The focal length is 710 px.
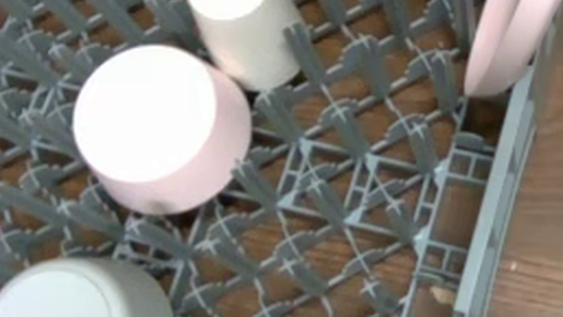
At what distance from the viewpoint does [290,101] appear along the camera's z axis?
1.855 feet

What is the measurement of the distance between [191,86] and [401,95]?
0.157 metres

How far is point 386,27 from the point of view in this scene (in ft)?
1.879

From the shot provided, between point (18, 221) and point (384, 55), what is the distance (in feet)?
1.005

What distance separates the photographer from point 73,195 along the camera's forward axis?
59.5 cm

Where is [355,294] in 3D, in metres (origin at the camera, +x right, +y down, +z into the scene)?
(0.053, 0.096, 0.503)

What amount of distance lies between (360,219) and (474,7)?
17.4 cm

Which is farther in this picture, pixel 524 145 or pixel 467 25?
pixel 467 25

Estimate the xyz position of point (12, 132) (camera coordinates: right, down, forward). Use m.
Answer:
(-0.200, -0.018, 0.603)

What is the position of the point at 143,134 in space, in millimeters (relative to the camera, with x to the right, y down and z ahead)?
(-86, -14, 496)

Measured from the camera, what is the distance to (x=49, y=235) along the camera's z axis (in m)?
0.575

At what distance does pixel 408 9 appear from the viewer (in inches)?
22.73

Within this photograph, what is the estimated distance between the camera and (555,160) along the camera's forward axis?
50.3cm

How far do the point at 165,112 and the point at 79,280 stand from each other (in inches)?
4.72

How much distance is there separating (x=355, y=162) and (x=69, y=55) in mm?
247

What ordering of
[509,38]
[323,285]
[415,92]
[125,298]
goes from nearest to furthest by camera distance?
1. [509,38]
2. [125,298]
3. [323,285]
4. [415,92]

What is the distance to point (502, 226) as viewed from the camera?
0.447m

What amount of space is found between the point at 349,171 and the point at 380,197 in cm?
3.5

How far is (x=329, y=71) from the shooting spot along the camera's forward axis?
1.835ft

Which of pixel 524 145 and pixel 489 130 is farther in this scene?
pixel 489 130

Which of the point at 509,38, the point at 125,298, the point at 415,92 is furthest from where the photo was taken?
the point at 415,92

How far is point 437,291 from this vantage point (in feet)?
1.588
